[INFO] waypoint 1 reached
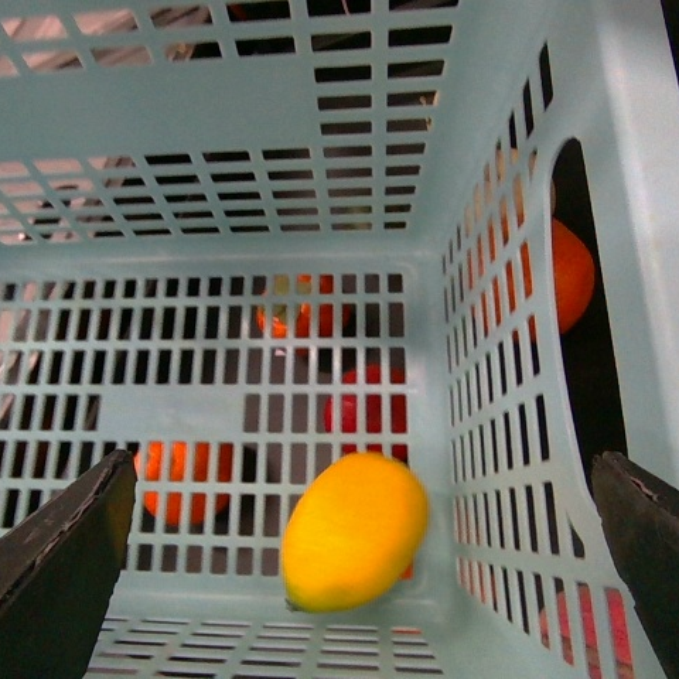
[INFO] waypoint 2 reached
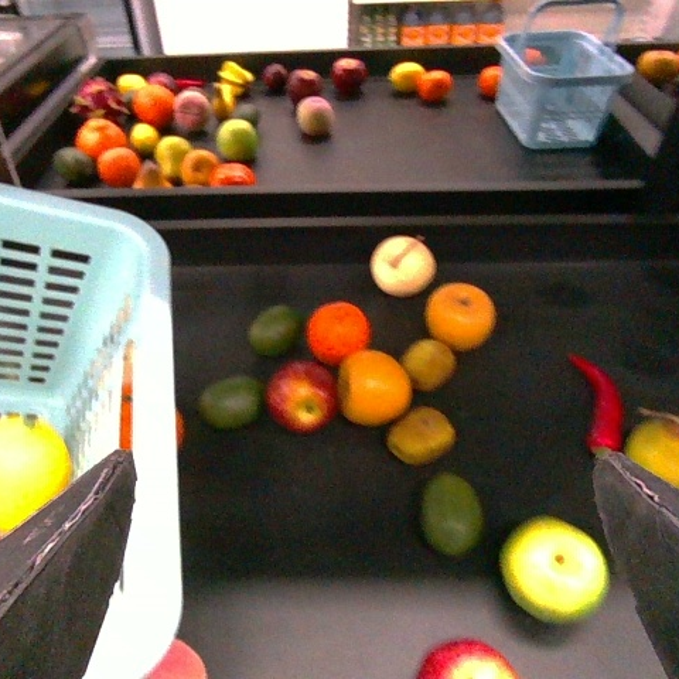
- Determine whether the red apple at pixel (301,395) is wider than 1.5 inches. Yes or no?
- Yes
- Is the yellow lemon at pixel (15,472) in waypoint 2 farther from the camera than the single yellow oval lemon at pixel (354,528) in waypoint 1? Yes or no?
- Yes
